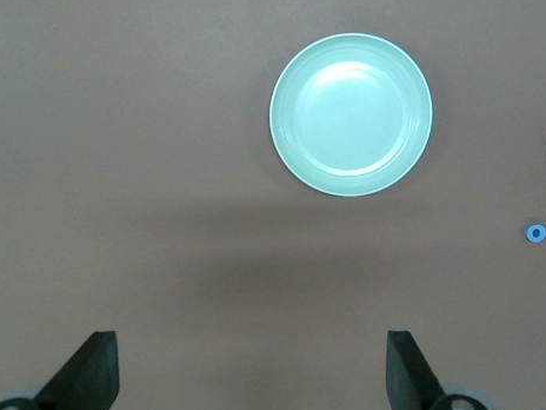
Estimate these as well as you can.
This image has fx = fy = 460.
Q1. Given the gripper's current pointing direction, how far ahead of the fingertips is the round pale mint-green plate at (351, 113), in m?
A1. Around 0.418 m forward.

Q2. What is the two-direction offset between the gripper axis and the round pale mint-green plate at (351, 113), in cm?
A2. In gripper coordinates, pointing the fingers straight at the round pale mint-green plate at (351, 113) calls for a shift of 9.6 cm to the right and 9.5 cm up.

